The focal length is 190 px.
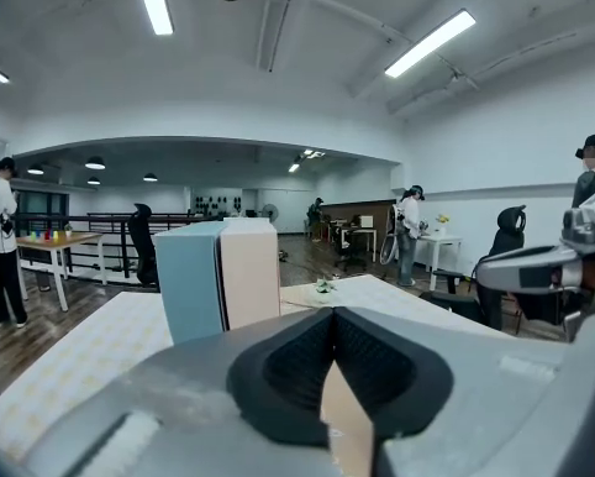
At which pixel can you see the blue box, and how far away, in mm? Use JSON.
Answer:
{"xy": [190, 283], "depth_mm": 173}

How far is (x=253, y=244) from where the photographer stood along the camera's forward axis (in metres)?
0.20

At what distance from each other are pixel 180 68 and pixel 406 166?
425.7cm

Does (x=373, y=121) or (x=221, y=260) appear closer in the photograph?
(x=221, y=260)

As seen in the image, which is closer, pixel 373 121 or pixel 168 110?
pixel 168 110

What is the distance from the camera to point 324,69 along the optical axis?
2.29 m

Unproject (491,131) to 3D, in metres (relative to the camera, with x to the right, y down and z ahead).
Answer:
(2.563, -1.379, 1.414)

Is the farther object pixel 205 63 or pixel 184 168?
pixel 184 168

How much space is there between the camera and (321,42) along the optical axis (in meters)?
1.73

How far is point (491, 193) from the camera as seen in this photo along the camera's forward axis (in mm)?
1655

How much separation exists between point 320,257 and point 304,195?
2254 mm

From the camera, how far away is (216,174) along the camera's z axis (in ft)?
16.57

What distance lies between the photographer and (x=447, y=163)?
2219 millimetres

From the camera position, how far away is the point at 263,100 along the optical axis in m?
2.38

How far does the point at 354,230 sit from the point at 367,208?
124.0 centimetres

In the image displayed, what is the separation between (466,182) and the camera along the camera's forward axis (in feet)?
6.50

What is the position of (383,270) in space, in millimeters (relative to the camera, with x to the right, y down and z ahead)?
(1552, 611, 3196)

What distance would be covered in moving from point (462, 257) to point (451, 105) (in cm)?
248.9
